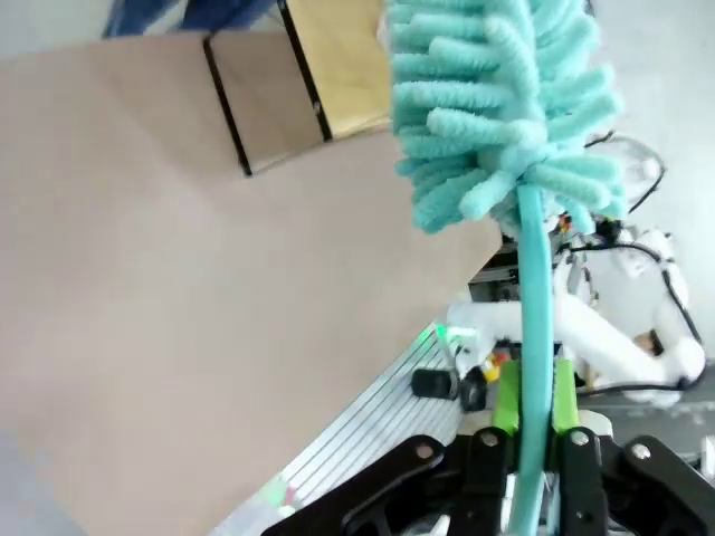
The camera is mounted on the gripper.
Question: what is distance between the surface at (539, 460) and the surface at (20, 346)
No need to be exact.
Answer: approx. 39 centimetres

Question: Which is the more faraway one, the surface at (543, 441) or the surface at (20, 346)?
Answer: the surface at (20, 346)

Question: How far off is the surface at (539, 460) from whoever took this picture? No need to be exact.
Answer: approx. 11 centimetres

